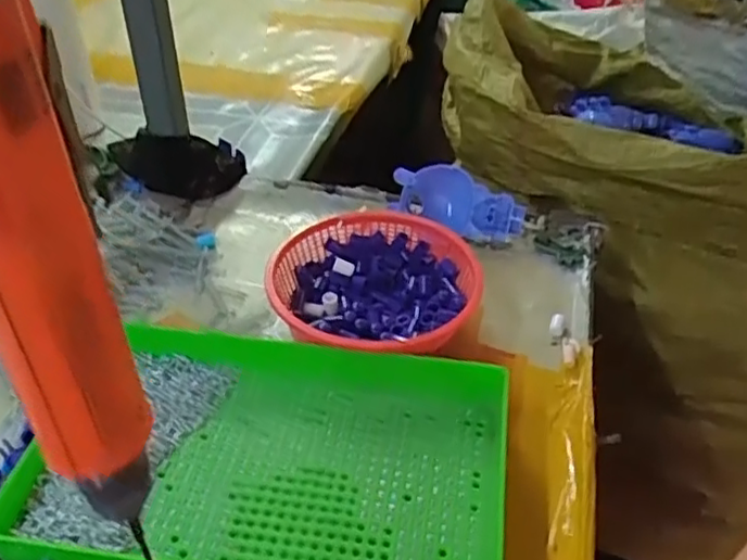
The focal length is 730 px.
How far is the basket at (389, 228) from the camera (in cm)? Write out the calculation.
Endpoints: (264, 272), (483, 288)
True size ≈ 14.6 cm
Size in pixels = √((483 - 264)² + (288 - 272)²) = 220 px
Depth = focal length × true size / size in pixels = 730 × 14.6 / 220 = 48.4 cm
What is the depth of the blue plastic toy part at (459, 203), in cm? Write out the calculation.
Endpoints: (393, 173), (523, 229)
True size ≈ 10.9 cm
Size in pixels = √((523 - 393)² + (229 - 173)²) = 142 px
Depth = focal length × true size / size in pixels = 730 × 10.9 / 142 = 56.0 cm
